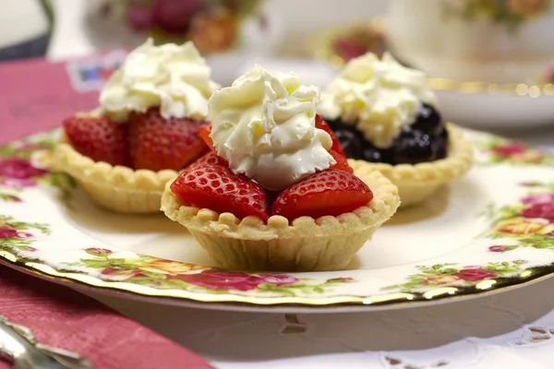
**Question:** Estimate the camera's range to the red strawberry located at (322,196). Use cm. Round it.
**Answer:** About 36 cm from the camera.

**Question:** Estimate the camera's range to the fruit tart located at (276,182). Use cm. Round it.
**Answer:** About 37 cm from the camera.

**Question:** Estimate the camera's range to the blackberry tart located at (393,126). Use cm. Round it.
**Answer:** About 44 cm from the camera.

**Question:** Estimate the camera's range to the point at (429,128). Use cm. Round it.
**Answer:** About 45 cm from the camera.

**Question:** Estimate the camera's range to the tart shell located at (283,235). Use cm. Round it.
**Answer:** About 36 cm from the camera.

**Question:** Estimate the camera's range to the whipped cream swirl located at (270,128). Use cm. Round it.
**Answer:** About 37 cm from the camera.

